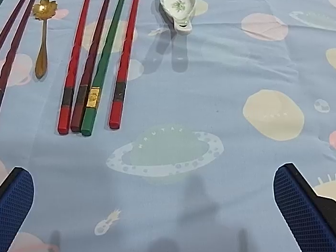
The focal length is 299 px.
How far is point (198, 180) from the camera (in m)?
0.178
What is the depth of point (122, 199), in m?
0.170
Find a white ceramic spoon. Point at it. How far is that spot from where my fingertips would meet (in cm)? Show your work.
Where the fingertips would meet: pixel (157, 169), depth ≈ 12.9 cm
White ceramic spoon: pixel (177, 5), depth ≈ 30.2 cm
Ahead = object depth - fingertip depth = 30.2 - 12.9 = 17.3 cm
Right of the fingertips ≈ 2.2 cm
Down from the fingertips ≈ -12.2 cm
Total distance = sqrt(ahead^2 + right^2 + down^2) = sqrt(17.3^2 + 2.2^2 + (-12.2)^2) = 21.3 cm
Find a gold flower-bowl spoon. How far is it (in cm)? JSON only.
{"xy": [43, 34], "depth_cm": 28.0}
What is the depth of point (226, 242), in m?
0.151
